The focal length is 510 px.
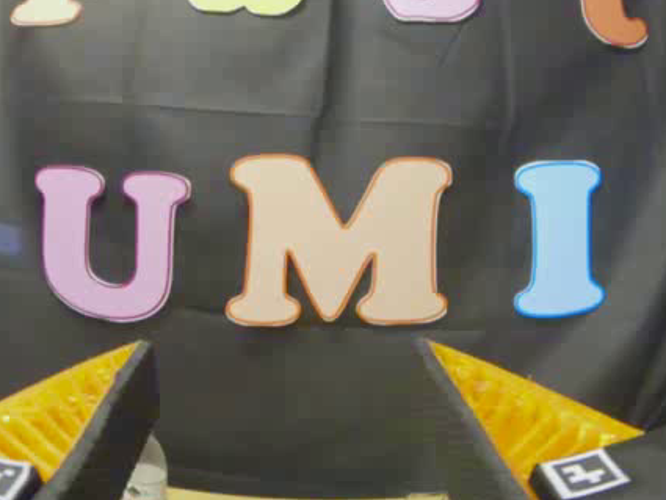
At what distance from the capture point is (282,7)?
0.840 m

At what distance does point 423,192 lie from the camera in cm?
82.1

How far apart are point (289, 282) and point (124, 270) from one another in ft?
0.905

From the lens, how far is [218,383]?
2.662 feet

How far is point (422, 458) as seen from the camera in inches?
32.44

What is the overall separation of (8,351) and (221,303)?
42.1cm

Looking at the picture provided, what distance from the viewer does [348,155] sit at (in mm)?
827

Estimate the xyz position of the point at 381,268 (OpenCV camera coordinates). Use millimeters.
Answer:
(77, 36, 813)

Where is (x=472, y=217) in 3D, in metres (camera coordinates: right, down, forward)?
(0.233, -0.057, 0.837)

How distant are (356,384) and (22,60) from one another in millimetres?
927

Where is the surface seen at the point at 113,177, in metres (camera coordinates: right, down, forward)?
(-0.374, -0.130, 0.814)

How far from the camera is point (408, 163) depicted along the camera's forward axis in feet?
2.695

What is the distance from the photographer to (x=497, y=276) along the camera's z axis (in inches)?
32.89

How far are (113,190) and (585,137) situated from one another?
0.856 meters

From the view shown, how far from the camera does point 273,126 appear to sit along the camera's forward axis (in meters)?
0.822

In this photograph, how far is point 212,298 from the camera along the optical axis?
2.667 feet

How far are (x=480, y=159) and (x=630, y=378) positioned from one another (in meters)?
0.568

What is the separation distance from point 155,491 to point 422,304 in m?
0.509
